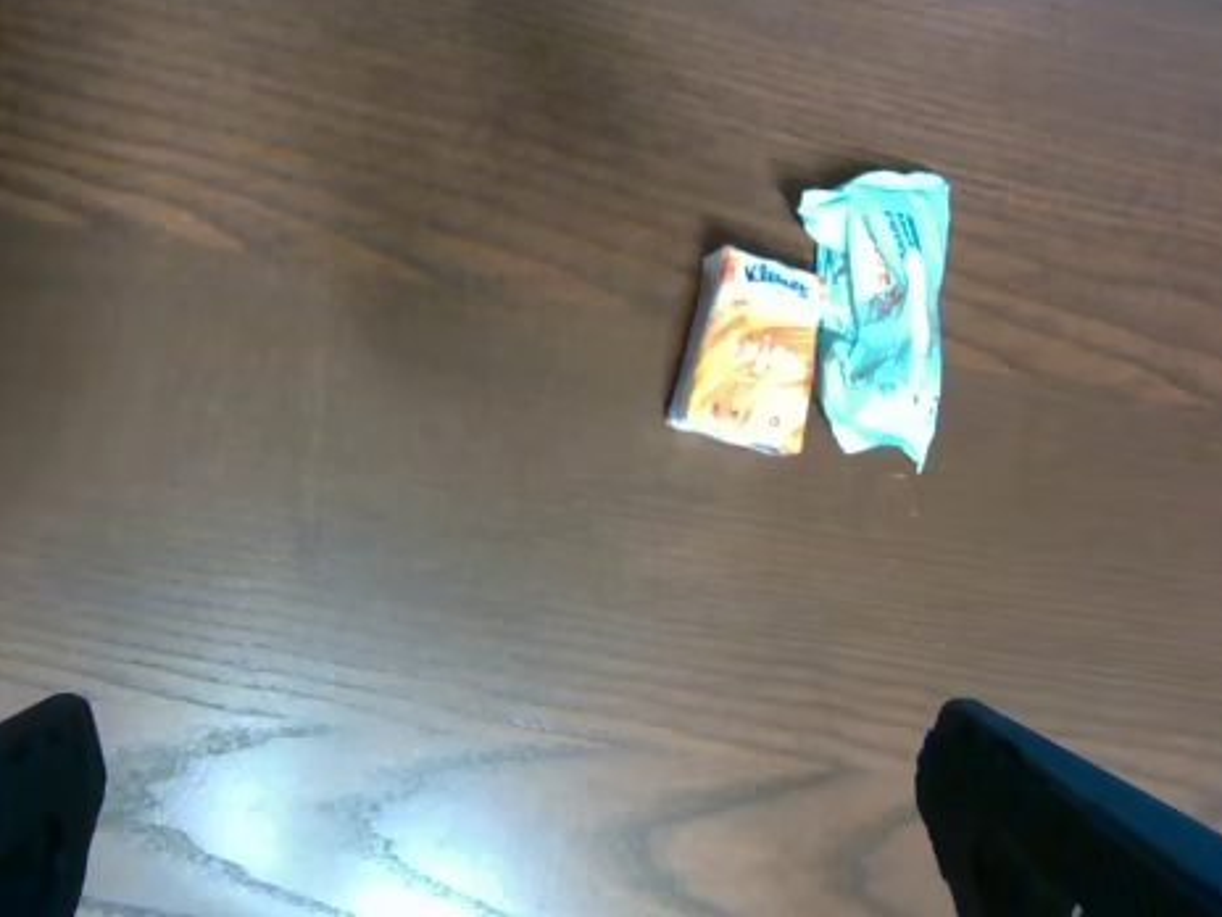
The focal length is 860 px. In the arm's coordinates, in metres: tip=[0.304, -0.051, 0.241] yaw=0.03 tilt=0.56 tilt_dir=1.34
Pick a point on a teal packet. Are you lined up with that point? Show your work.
Teal packet: at (875, 222)
Going straight down, the gripper lands at: (406, 579)
Error right in the picture: about 0.178 m
Error up in the picture: about 0.144 m
Picture right, in the arm's axes = (cos(yaw), sin(yaw)) = (cos(0.03), sin(0.03)) = (1.000, 0.030)
Picture up, in the arm's axes = (-sin(yaw), cos(yaw)) = (-0.030, 1.000)
Move = error right * picture right + error up * picture up = 0.178 * (1.000, 0.030) + 0.144 * (-0.030, 1.000) = (0.174, 0.149) m
New position = tip + move = (0.304, -0.051) + (0.174, 0.149) = (0.478, 0.098) m
Distance to move = sqrt(0.174^2 + 0.149^2) = 0.229 m
Lined up (within 0.02 m)? 0.229 >= 0.02, so no
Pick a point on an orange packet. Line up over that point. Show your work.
Orange packet: at (746, 378)
Going straight down, the gripper lands at: (406, 579)
Error right in the picture: about 0.127 m
Error up in the picture: about 0.081 m
Picture right, in the arm's axes = (cos(yaw), sin(yaw)) = (cos(0.03), sin(0.03)) = (1.000, 0.030)
Picture up, in the arm's axes = (-sin(yaw), cos(yaw)) = (-0.030, 1.000)
Move = error right * picture right + error up * picture up = 0.127 * (1.000, 0.030) + 0.081 * (-0.030, 1.000) = (0.125, 0.085) m
New position = tip + move = (0.304, -0.051) + (0.125, 0.085) = (0.429, 0.034) m
Distance to move = sqrt(0.125^2 + 0.085^2) = 0.151 m
Lined up before the move (within 0.02 m)? 0.151 >= 0.02, so no
